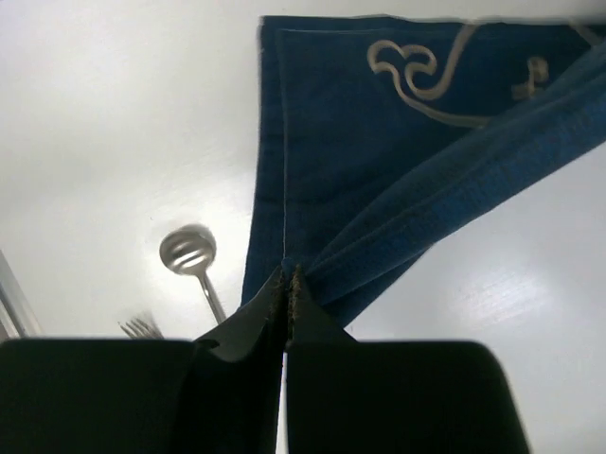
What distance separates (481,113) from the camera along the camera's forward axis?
1.108 ft

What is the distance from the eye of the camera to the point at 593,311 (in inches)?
15.49

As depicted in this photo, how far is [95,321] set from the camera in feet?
1.232

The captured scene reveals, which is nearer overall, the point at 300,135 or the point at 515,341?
the point at 300,135

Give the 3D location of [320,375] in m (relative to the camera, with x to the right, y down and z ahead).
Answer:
(0.002, 0.013, 0.032)

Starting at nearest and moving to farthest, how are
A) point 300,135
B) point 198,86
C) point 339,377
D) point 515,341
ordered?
1. point 339,377
2. point 300,135
3. point 198,86
4. point 515,341

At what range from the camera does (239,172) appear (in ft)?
1.209

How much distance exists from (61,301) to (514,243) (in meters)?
0.467

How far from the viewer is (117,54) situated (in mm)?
354

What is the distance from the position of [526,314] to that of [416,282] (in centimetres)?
12.7

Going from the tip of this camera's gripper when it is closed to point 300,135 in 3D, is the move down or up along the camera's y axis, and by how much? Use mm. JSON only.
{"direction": "up", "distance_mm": 102}

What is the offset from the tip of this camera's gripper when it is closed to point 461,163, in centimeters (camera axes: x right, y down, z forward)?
(7.8, -4.7, 1.9)

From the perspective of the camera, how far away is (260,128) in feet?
1.171

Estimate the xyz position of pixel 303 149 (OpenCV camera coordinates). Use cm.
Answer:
(0.0, -7.1, 32.9)

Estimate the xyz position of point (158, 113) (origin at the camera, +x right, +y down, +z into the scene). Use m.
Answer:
(-0.141, -0.115, 0.360)

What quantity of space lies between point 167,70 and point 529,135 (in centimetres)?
32.2

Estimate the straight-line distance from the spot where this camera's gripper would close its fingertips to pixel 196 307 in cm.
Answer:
25.9

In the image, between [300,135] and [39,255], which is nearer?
[300,135]

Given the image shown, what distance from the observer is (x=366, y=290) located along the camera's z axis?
16.6 cm

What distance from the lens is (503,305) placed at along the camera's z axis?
1.281 feet

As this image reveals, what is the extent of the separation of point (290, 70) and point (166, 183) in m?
0.163

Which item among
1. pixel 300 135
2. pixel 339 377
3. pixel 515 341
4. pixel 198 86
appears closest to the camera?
pixel 339 377

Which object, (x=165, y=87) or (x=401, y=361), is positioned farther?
(x=165, y=87)

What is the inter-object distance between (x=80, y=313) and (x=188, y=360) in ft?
1.339

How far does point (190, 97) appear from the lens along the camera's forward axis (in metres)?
0.360

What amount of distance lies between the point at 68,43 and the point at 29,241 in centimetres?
19.6

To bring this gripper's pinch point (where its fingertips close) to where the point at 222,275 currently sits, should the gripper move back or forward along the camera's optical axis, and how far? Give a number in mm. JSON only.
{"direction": "forward", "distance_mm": 227}
